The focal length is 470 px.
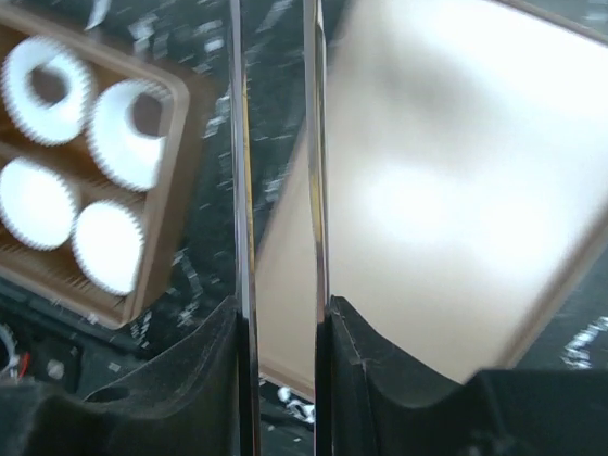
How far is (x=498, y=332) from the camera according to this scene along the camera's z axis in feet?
1.135

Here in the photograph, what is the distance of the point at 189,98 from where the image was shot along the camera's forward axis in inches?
12.15

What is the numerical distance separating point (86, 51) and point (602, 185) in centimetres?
33.6

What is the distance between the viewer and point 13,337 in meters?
0.481

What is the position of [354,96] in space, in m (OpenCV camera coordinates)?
(0.033, -0.087, 0.316)

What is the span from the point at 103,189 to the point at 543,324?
1.128 feet

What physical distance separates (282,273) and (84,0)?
251mm

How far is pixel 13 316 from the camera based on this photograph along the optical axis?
47.9 cm

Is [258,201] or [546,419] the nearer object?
[546,419]

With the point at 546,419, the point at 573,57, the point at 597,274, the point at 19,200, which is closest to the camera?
the point at 546,419

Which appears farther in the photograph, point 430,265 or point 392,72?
point 430,265

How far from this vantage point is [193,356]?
9.3cm

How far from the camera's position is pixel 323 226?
0.344 meters

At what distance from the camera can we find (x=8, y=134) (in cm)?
36.2

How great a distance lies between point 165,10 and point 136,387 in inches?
12.58

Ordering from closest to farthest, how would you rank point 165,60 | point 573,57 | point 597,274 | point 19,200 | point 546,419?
1. point 546,419
2. point 573,57
3. point 597,274
4. point 165,60
5. point 19,200

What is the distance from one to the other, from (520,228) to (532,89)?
0.089m

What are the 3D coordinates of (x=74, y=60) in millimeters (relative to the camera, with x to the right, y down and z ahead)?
(-164, -119, 332)

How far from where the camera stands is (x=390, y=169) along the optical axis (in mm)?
327

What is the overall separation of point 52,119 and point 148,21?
0.354 feet

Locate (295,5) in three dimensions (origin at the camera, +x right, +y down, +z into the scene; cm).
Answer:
(-0.5, -14.3, 30.7)

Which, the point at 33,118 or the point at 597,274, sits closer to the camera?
the point at 597,274

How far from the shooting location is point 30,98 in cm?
36.0
